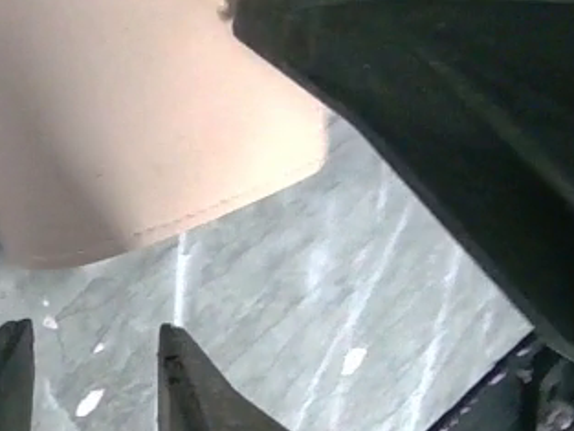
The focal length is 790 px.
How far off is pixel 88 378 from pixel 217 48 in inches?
3.44

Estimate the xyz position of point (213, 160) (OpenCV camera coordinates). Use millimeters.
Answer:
(-14, -10, 152)

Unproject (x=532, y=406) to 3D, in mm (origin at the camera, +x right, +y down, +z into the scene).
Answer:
(108, 87, 383)

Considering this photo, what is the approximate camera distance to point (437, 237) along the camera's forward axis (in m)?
0.278

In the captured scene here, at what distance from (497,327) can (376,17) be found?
0.245m

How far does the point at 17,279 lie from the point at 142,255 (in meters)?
0.033

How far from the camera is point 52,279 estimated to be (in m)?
0.166

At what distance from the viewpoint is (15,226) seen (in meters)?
0.140

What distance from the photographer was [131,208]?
143 mm

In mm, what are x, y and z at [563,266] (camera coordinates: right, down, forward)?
(38, 7, 122)

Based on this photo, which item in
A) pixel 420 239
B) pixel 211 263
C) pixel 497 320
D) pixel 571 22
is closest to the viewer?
pixel 571 22

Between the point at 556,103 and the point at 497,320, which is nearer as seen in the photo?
the point at 556,103

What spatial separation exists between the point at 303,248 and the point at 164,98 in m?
0.095

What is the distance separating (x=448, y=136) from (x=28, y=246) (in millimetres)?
75

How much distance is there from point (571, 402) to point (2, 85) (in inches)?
13.89

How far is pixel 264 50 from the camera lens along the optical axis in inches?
5.33

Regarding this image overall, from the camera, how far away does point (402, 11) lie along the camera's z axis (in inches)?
4.50

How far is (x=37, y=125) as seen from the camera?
13.2 cm

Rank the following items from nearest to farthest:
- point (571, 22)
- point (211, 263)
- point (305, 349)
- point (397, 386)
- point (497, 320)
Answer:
point (571, 22) < point (211, 263) < point (305, 349) < point (397, 386) < point (497, 320)

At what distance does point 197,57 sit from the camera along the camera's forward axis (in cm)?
14.2

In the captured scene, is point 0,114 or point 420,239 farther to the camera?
point 420,239

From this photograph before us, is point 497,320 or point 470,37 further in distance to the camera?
point 497,320

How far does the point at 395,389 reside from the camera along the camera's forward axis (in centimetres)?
29.8
